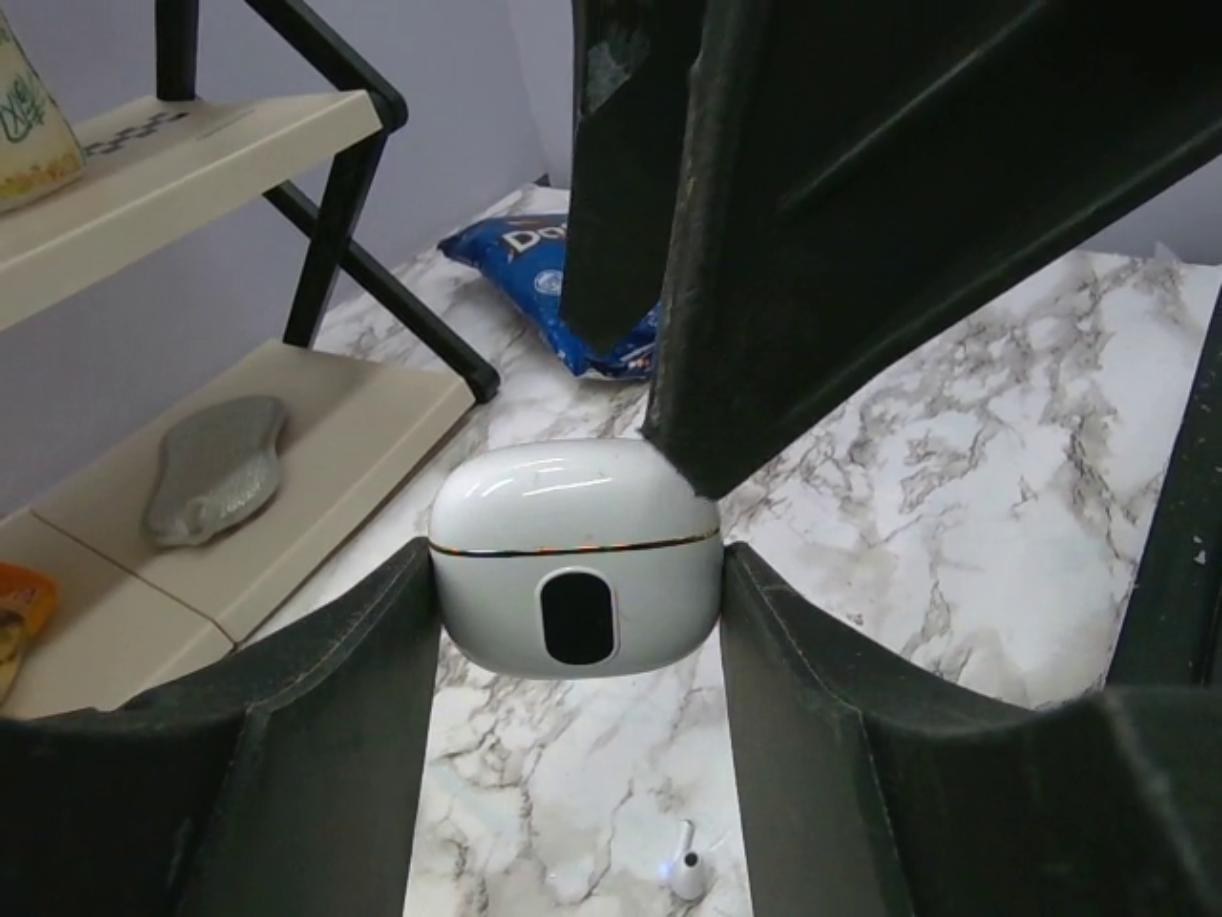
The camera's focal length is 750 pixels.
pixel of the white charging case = (x=577, y=583)
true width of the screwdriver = not in frame
